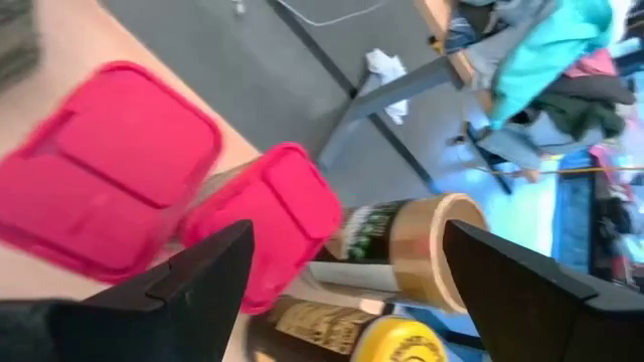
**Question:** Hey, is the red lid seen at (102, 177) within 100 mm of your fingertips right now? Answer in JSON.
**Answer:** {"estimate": true}

